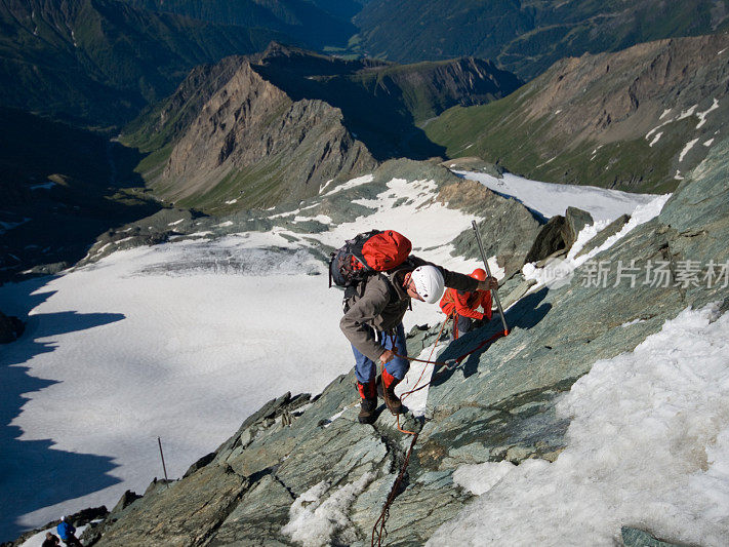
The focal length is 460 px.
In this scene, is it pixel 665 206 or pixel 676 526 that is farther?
pixel 665 206

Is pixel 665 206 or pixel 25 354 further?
pixel 25 354

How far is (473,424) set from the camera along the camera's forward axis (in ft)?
24.6

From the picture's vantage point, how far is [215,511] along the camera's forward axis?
9.52 meters

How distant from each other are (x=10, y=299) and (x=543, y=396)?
66.8 meters

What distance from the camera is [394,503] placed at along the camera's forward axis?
22.2ft

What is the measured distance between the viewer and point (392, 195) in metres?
73.6

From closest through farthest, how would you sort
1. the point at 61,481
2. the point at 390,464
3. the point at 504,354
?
the point at 390,464 < the point at 504,354 < the point at 61,481

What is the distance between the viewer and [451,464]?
6.84 metres

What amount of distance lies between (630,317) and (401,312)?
372cm

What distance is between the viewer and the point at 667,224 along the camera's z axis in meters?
9.19

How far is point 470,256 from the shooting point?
4311cm

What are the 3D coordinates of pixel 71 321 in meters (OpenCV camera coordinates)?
(-26.96, 4.43, 42.48)

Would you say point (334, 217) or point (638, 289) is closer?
point (638, 289)

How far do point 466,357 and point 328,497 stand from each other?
167 inches

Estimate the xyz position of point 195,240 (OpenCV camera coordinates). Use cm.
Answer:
(-2321, -450, 6351)

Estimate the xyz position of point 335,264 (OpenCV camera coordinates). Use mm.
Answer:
(-501, -161, 8074)

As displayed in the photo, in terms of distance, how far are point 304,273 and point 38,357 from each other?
23.8m

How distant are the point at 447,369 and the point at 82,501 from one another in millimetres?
21021

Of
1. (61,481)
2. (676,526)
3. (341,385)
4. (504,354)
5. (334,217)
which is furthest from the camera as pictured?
(334,217)

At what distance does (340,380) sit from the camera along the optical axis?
1595 cm

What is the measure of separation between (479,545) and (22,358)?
42256 millimetres

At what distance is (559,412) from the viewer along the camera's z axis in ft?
20.8
